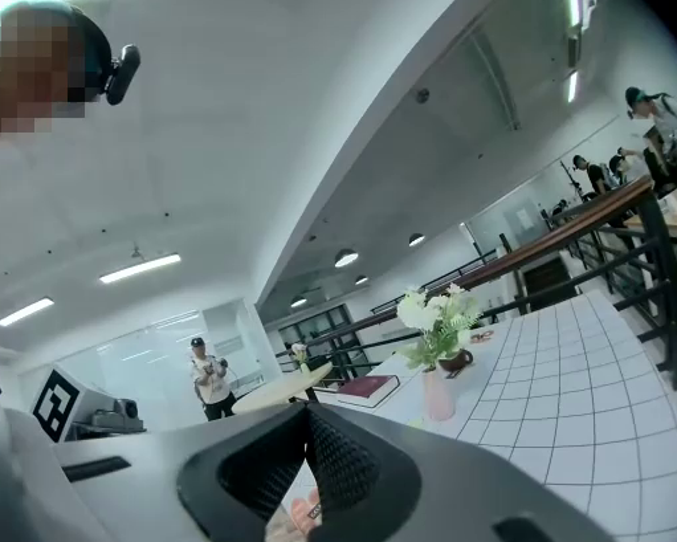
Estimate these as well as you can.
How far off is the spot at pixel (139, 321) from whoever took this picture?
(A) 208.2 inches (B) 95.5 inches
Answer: B
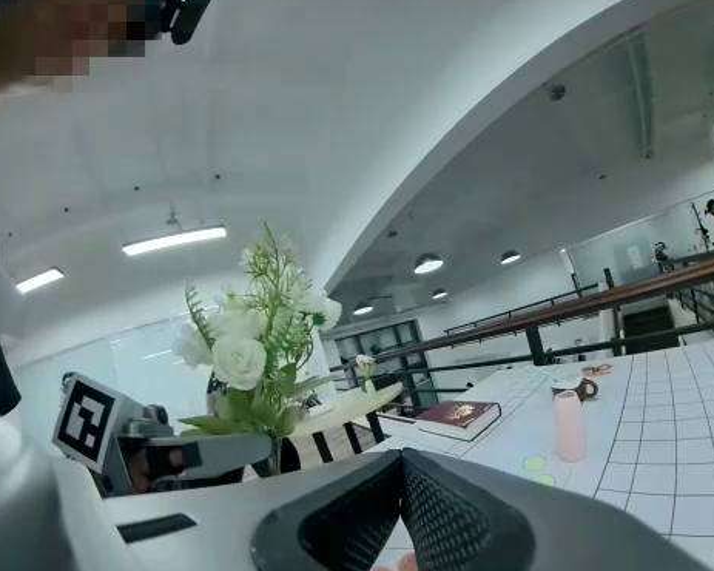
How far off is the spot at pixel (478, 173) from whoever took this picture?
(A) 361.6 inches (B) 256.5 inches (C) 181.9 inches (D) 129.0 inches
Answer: D
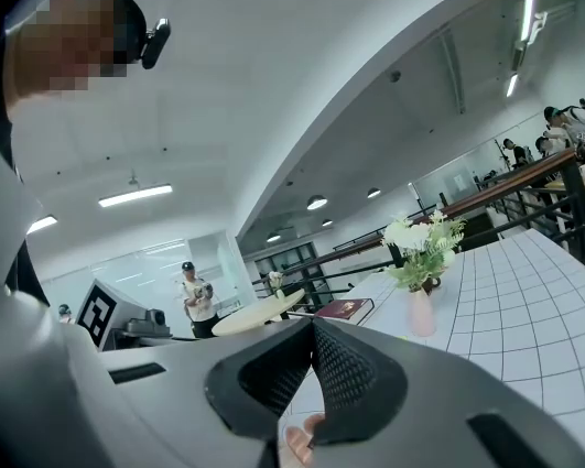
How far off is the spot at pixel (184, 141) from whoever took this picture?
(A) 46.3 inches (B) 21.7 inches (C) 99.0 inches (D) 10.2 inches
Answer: C
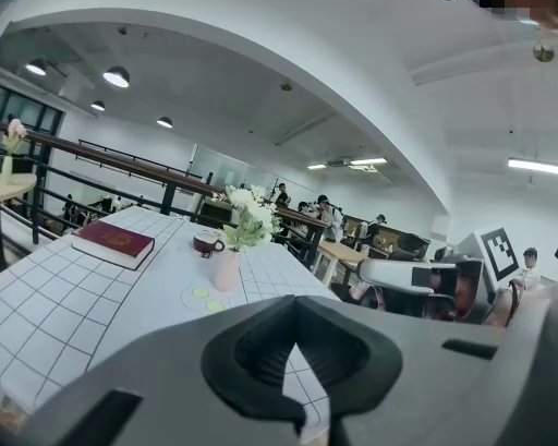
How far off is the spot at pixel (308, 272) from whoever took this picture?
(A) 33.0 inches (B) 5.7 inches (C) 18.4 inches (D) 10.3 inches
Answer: A
